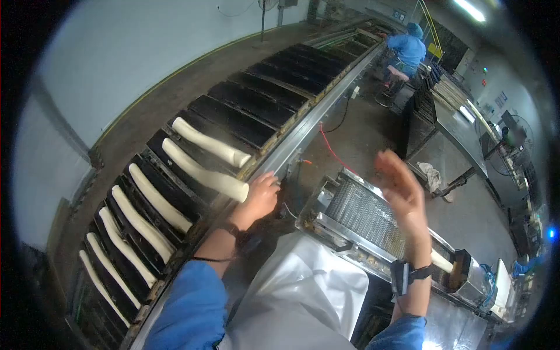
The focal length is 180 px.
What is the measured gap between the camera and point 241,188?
0.424m

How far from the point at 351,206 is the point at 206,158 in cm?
48.1

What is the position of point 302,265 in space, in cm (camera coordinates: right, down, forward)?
(5.2, 28.5, 56.4)

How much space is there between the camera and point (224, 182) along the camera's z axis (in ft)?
1.377

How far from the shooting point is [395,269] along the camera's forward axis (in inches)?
10.25

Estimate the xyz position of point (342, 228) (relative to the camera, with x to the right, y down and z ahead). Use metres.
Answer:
(0.177, 0.146, 0.534)

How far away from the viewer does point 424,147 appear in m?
1.360

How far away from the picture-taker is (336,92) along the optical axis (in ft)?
2.561

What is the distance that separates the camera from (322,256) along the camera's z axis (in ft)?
2.243

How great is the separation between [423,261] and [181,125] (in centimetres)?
78.2

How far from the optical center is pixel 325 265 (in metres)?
0.671

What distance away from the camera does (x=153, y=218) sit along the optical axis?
38.9cm

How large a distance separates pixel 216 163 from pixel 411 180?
18.26 inches

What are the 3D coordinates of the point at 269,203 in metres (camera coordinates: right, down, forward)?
(-0.047, 0.057, 0.484)

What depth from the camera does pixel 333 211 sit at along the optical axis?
0.567m
